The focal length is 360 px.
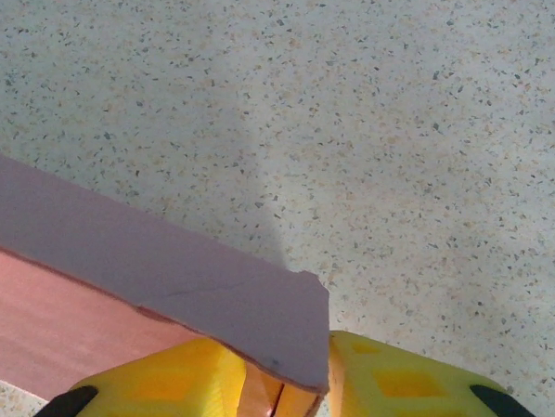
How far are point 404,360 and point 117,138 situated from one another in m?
0.195

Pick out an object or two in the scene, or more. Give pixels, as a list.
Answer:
- box (116, 248)

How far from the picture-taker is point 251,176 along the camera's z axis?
205 millimetres

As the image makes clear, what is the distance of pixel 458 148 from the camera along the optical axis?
0.207m

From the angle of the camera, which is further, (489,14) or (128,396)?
(489,14)

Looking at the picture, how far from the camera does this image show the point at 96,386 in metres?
0.063

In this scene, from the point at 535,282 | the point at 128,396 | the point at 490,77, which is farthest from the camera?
the point at 490,77

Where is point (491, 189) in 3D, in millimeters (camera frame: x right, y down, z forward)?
(119, -10, 202)

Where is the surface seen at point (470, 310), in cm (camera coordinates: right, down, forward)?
(10.2, 5.4, 19.0)

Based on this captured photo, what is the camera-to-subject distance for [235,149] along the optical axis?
208 millimetres

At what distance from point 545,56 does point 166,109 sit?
226 mm

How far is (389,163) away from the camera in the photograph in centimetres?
20.5

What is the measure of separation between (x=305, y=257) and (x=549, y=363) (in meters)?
0.136

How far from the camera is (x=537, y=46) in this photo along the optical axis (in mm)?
218

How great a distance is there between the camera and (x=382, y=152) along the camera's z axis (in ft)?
0.678

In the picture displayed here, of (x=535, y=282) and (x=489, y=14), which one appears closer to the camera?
(x=535, y=282)

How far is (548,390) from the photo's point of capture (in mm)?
183

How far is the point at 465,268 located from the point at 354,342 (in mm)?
140
